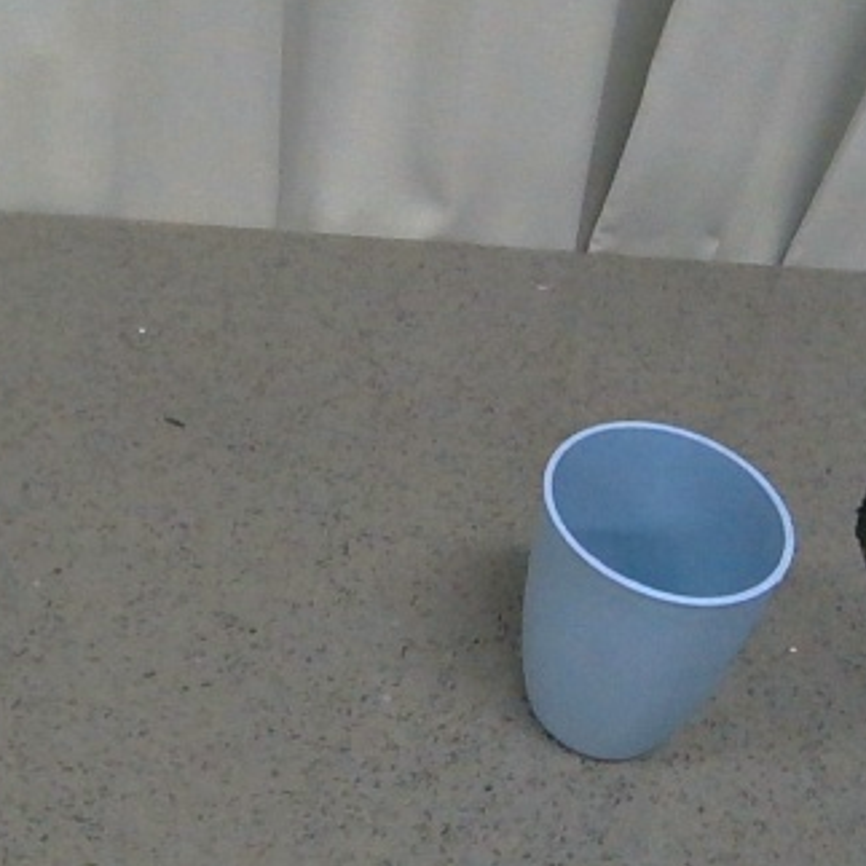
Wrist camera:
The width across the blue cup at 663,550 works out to 0.071m.
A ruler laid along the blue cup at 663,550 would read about 0.115m.
